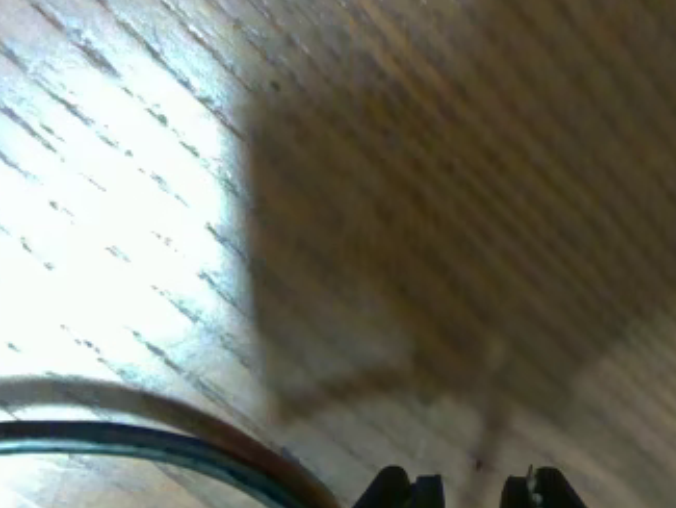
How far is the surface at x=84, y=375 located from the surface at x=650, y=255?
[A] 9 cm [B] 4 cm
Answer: [A] 9 cm
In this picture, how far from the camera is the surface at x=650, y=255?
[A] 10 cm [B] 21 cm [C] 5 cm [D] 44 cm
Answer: [A] 10 cm
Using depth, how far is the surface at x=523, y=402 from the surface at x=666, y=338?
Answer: 3 cm.
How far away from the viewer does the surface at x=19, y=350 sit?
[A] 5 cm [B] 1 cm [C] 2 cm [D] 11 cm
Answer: [D] 11 cm
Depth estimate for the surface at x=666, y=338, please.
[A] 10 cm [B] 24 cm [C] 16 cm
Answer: [A] 10 cm
